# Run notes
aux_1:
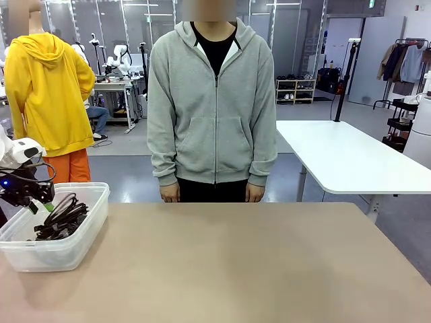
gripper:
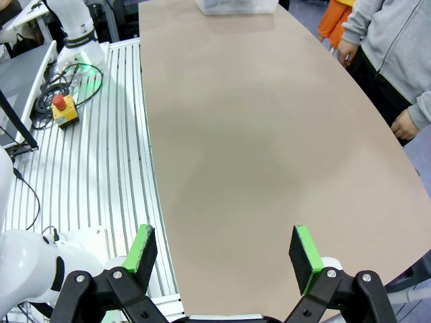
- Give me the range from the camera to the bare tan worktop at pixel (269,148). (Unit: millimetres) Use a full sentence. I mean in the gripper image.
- In camera coordinates, the bare tan worktop at pixel (269,148) has a depth of 477 mm.
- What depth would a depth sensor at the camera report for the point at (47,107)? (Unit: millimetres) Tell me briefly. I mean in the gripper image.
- The point at (47,107) sits 704 mm from the camera.
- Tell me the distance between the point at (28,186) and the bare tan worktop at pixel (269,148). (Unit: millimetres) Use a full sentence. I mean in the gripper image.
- A straight line from the point at (28,186) to the bare tan worktop at pixel (269,148) would be 668 mm long.
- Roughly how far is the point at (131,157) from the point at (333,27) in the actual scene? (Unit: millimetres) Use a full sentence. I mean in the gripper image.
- A string stretched from the point at (131,157) to the point at (333,27) would measure 2046 mm.
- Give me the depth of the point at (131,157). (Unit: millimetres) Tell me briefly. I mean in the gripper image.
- The point at (131,157) sits 622 mm from the camera.
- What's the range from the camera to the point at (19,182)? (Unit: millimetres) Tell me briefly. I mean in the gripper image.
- The depth of the point at (19,182) is 565 mm.
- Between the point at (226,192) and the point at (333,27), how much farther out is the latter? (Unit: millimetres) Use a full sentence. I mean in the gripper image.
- Relative to the point at (226,192), the point at (333,27) is further back by 1287 mm.
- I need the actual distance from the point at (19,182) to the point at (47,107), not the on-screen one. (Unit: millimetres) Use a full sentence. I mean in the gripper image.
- distance from the point at (19,182) to the point at (47,107) is roughly 294 mm
